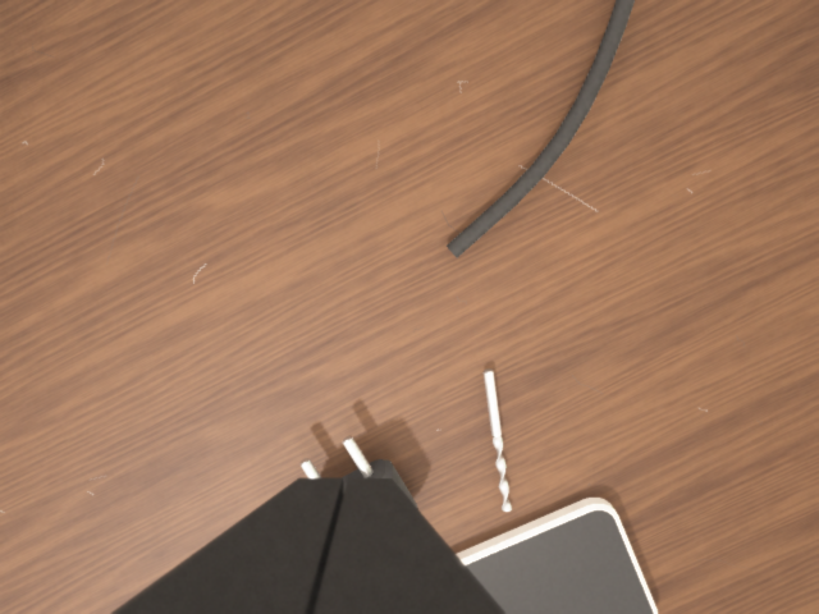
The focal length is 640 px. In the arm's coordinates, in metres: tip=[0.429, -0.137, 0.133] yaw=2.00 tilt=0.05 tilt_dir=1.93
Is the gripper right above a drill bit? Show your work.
Drill bit: pixel (497, 434)
Spot straight below the gripper: (359, 317)
Gap right in the image ~ 0.055 m
Gap up in the image ~ -0.048 m
Image right, in the arm's axes = (cos(yaw), sin(yaw)) = (cos(2.00), sin(2.00)) = (-0.416, 0.909)
Image up, in the arm's axes = (-sin(yaw), cos(yaw)) = (-0.909, -0.416)
Move = gap right * image right + gap up * image up = 0.055 * (-0.416, 0.909) + (-0.048) * (-0.909, -0.416) = (0.021, 0.070) m
New position = tip + move = (0.429, -0.137) + (0.021, 0.070) = (0.450, -0.067) m
Length of the move = sqrt(0.021**2 + 0.070**2) = 0.073 m
Lined up (within 0.02 m)? 0.073 >= 0.02, so no
